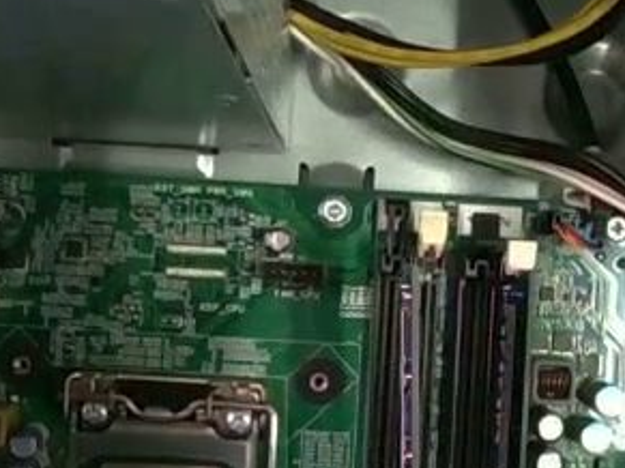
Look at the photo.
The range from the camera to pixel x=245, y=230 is 21.8 cm.
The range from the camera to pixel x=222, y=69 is 12.9 cm.
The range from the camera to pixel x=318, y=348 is 21.6 cm.
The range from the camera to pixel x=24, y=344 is 21.9 cm.
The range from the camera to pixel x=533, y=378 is 20.7 cm.
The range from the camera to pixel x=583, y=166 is 21.0 cm.
